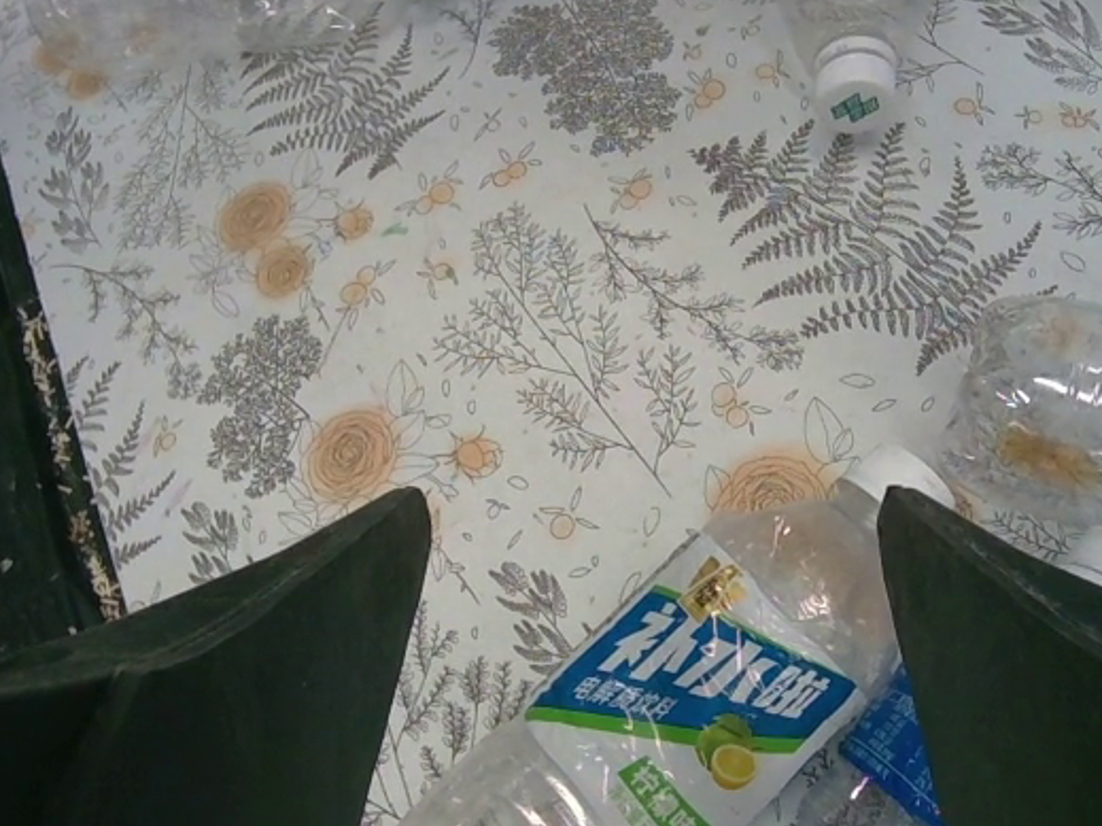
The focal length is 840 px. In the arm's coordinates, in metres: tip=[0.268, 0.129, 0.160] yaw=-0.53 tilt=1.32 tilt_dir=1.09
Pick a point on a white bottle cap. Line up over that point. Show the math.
White bottle cap: pixel (856, 66)
Going straight down, the gripper lands at: (714, 600)
Gap right in the image ~ 0.056 m
Gap up in the image ~ 0.195 m
Image right, in the arm's axes = (cos(yaw), sin(yaw)) = (cos(-0.53), sin(-0.53)) = (0.863, -0.506)
Image up, in the arm's axes = (-sin(yaw), cos(yaw)) = (0.506, 0.863)
Move = gap right * image right + gap up * image up = 0.056 * (0.863, -0.506) + 0.195 * (0.506, 0.863) = (0.147, 0.140) m
Target = tip + move = (0.268, 0.129) + (0.147, 0.140) = (0.415, 0.269) m
Length of the move = sqrt(0.147**2 + 0.140**2) = 0.203 m
Lined up before moving (within 0.02 m)? 0.203 >= 0.02, so no
